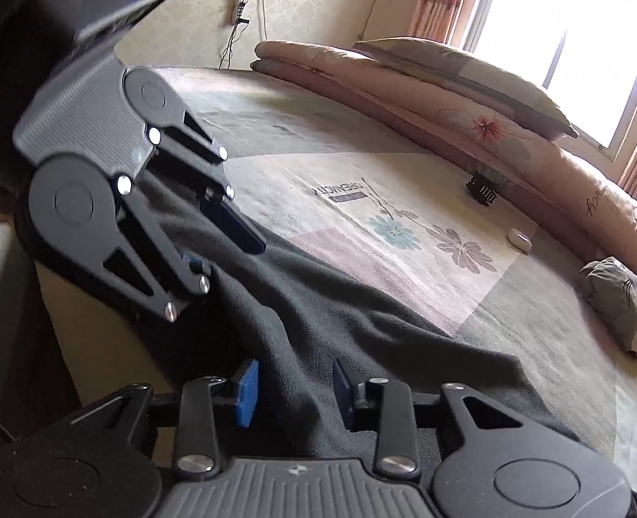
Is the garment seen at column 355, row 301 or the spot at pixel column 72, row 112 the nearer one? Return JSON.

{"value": "spot at pixel column 72, row 112"}

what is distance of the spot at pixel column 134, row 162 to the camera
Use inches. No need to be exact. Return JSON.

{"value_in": 5}

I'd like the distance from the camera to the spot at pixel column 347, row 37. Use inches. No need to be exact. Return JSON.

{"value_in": 88}

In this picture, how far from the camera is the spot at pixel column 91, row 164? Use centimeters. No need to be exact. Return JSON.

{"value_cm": 11}

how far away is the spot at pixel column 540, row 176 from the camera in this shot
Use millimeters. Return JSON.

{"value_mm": 684}

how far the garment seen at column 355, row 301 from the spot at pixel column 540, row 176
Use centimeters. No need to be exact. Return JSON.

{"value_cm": 70}

